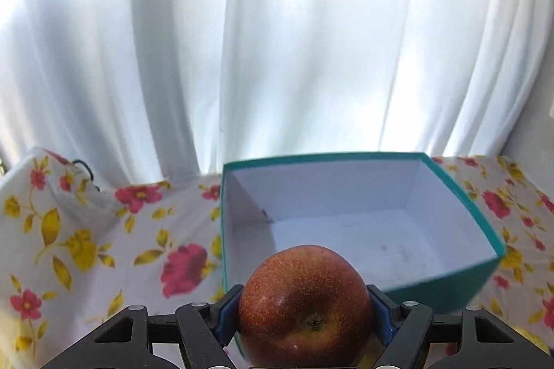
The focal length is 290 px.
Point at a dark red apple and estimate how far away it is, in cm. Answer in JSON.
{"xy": [305, 309], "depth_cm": 10.1}
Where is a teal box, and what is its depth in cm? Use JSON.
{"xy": [399, 219], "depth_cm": 44.0}
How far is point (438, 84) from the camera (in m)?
0.466
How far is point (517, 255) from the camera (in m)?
0.392
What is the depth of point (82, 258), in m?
0.314
